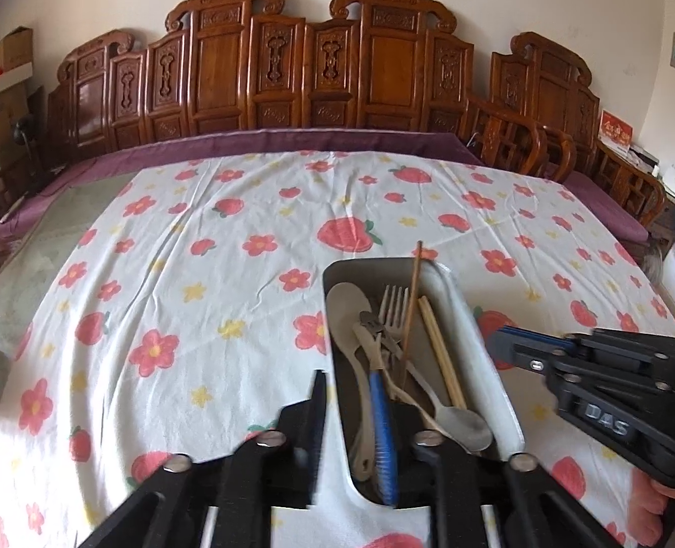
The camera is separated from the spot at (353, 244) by 39.4 centimetres.
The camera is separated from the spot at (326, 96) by 110.3 centimetres.
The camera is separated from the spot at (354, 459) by 18.9 centimetres.
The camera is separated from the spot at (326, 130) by 111.3 centimetres.
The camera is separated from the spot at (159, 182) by 54.2 centimetres.
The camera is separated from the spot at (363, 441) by 19.3 centimetres.
